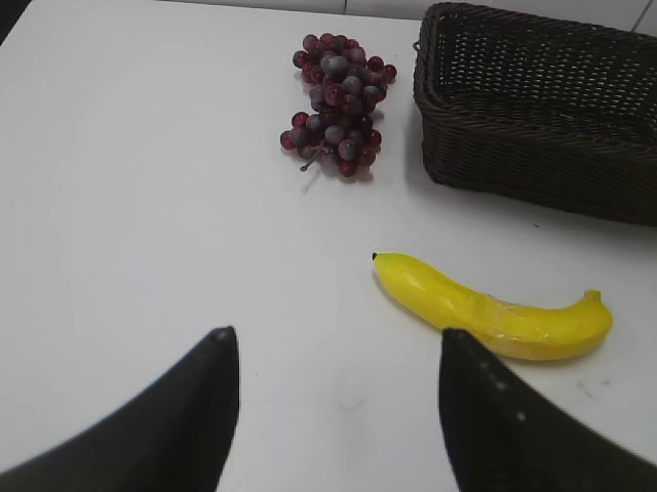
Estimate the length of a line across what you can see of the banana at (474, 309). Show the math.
Actual size: about 15.8 cm
Endpoints: (384, 292), (606, 334)
Apparent size = sqrt((606 - 384)^2 + (334 - 292)^2) = 226 px
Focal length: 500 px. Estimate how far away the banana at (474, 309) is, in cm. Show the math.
Distance = focal length * actual size / apparent size = 500 * 15.8 / 226 = 35.0 cm
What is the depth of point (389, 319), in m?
0.376
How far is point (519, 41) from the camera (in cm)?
53.2
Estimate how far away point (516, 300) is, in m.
0.401
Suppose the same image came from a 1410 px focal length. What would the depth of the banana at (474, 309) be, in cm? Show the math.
Distance = focal length * actual size / apparent size = 1410 * 15.8 / 226 = 98.6 cm
